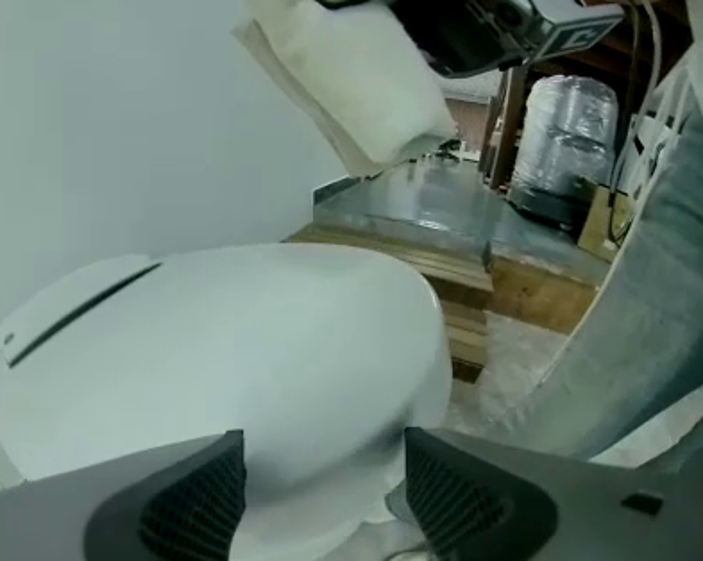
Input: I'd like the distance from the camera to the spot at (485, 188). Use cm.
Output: Around 275.3 centimetres.
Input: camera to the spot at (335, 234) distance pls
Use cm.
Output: Around 142.9 centimetres.
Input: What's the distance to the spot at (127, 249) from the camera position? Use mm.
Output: Around 575 millimetres.
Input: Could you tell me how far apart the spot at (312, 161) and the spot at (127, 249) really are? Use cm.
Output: Around 107.2 centimetres.
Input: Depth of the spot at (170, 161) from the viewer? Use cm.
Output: Around 64.4 centimetres.
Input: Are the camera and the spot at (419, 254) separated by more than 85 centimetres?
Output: Yes.
